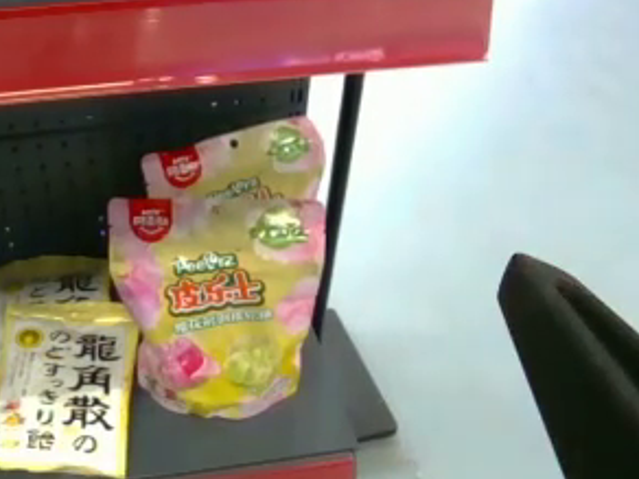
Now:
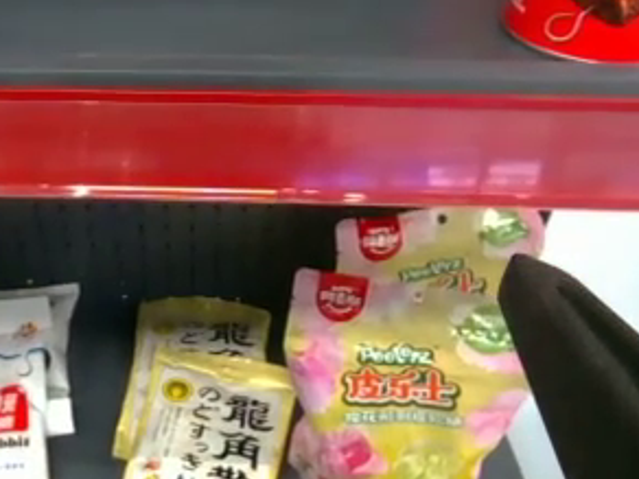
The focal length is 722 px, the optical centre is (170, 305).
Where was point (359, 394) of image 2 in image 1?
[182, 305]
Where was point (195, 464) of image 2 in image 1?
[53, 398]
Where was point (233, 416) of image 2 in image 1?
[83, 352]
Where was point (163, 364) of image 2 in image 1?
[14, 317]
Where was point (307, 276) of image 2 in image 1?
[118, 204]
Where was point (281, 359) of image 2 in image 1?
[124, 299]
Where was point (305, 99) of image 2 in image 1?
[33, 9]
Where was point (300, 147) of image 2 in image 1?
[37, 50]
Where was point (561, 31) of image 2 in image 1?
out of view
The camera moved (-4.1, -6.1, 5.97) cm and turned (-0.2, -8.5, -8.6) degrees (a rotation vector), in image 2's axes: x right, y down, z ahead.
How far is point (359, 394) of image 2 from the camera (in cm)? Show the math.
Same point in image 1: (182, 305)
Lens distortion: small
With the camera's turn undone = (182, 305) rotated by (0.2, 8.5, 8.6) degrees = (290, 312)
Disparity in y = 312 - 394 = -82 px
Pixels from centre = 312 - 305 = 7 px
Depth = (focal length * move down - pixels from centre * move ahead) / disparity = (722 * (-6.1) - 7 * 5.97) / (-82) = (-4404.2 - 41.79) / (-82) = -4445.99 / (-82) = 54.2 cm
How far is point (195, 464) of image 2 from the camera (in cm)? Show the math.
Same point in image 1: (53, 398)
Lens distortion: small
With the camera's turn undone = (53, 398) rotated by (0.2, 8.5, 8.6) degrees = (149, 384)
Disparity in y = 384 - 464 = -80 px
Pixels from centre = 384 - 305 = 79 px
Depth = (focal length * move down - pixels from centre * move ahead) / disparity = (722 * (-6.1) - 79 * 5.97) / (-80) = (-4404.2 - 471.63) / (-80) = -4875.83 / (-80) = 60.9 cm
